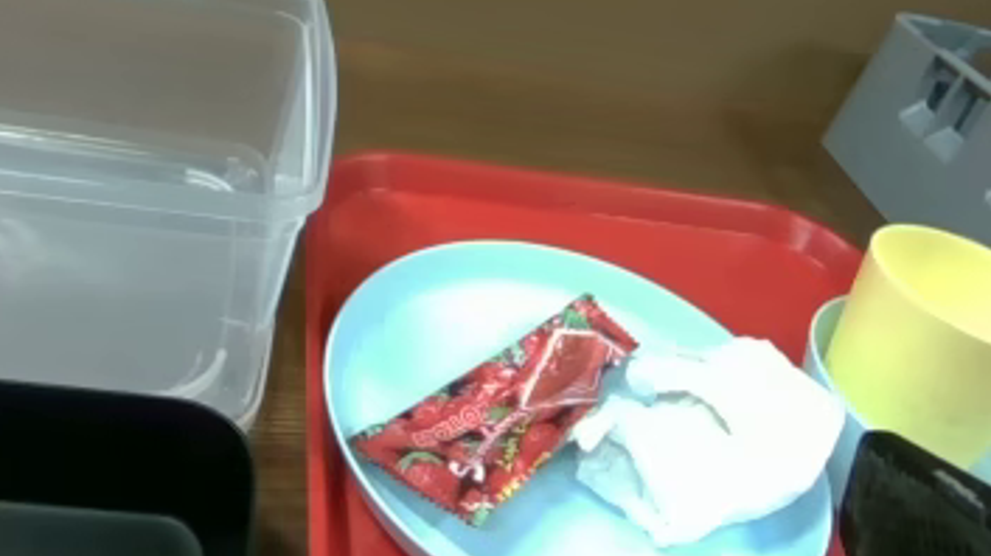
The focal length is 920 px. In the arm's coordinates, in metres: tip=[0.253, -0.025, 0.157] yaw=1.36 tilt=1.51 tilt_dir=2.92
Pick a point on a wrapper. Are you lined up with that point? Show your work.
Wrapper: pixel (498, 408)
Spot straight below the gripper: below the image
Error right in the image: about 0.067 m
Error up in the image: about 0.173 m
Image right, in the arm's axes = (cos(yaw), sin(yaw)) = (cos(1.36), sin(1.36)) = (0.209, 0.978)
Image up, in the arm's axes = (-sin(yaw), cos(yaw)) = (-0.978, 0.209)
Move = error right * image right + error up * image up = 0.067 * (0.209, 0.978) + 0.173 * (-0.978, 0.209) = (-0.155, 0.102) m
Goal = tip + move = (0.253, -0.025) + (-0.155, 0.102) = (0.098, 0.077) m
Distance to move = sqrt((-0.155)^2 + 0.102^2) = 0.186 m
Lined up (within 0.02 m)? 0.186 >= 0.02, so no
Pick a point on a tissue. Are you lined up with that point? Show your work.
Tissue: pixel (717, 436)
Spot straight below the gripper: below the image
Error right in the image: about 0.137 m
Error up in the image: about 0.155 m
Image right, in the arm's axes = (cos(yaw), sin(yaw)) = (cos(1.36), sin(1.36)) = (0.209, 0.978)
Image up, in the arm's axes = (-sin(yaw), cos(yaw)) = (-0.978, 0.209)
Move = error right * image right + error up * image up = 0.137 * (0.209, 0.978) + 0.155 * (-0.978, 0.209) = (-0.123, 0.166) m
Goal = tip + move = (0.253, -0.025) + (-0.123, 0.166) = (0.130, 0.141) m
Distance to move = sqrt((-0.123)^2 + 0.166^2) = 0.207 m
Lined up (within 0.02 m)? 0.207 >= 0.02, so no
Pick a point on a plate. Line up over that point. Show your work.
Plate: pixel (439, 310)
Spot straight below the gripper: below the image
Error right in the image: about 0.050 m
Error up in the image: about 0.236 m
Image right, in the arm's axes = (cos(yaw), sin(yaw)) = (cos(1.36), sin(1.36)) = (0.209, 0.978)
Image up, in the arm's axes = (-sin(yaw), cos(yaw)) = (-0.978, 0.209)
Move = error right * image right + error up * image up = 0.050 * (0.209, 0.978) + 0.236 * (-0.978, 0.209) = (-0.220, 0.098) m
Goal = tip + move = (0.253, -0.025) + (-0.220, 0.098) = (0.033, 0.073) m
Distance to move = sqrt((-0.220)^2 + 0.098^2) = 0.241 m
Already lined up (within 0.02 m)? 0.241 >= 0.02, so no
